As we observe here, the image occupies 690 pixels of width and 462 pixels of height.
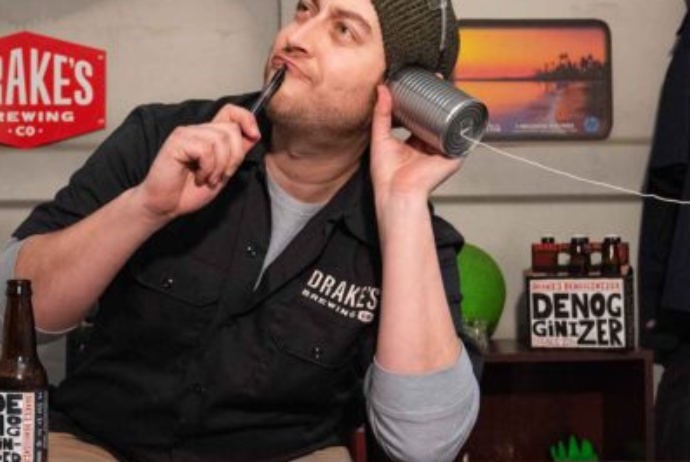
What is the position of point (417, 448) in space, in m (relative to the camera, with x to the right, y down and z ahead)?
(0.09, 0.26, 1.41)

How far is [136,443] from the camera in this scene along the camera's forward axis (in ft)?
5.57

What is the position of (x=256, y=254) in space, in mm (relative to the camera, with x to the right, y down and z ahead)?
(-132, 35, 1742)

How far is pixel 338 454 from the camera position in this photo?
1714mm

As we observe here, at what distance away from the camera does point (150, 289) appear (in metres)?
1.72

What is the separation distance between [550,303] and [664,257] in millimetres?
376

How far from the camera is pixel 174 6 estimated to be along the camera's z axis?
9.39ft

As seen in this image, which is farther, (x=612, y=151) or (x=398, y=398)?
(x=612, y=151)

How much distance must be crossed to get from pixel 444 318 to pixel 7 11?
175 centimetres

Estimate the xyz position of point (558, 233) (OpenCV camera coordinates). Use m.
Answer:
(0.52, 0.01, 2.87)

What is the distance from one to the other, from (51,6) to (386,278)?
1.63 metres

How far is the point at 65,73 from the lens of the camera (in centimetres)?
283

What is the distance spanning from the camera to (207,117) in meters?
1.81

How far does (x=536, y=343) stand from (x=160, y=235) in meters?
1.10

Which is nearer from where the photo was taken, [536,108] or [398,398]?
[398,398]

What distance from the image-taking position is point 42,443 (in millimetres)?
1178

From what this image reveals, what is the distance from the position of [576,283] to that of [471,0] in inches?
30.1

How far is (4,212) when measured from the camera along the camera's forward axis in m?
2.82

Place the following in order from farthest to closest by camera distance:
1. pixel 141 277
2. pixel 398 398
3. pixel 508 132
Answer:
1. pixel 508 132
2. pixel 141 277
3. pixel 398 398

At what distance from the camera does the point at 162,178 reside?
4.85 feet

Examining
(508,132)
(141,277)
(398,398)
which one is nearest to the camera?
(398,398)

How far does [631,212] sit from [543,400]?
20.1 inches

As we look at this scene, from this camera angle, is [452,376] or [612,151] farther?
[612,151]
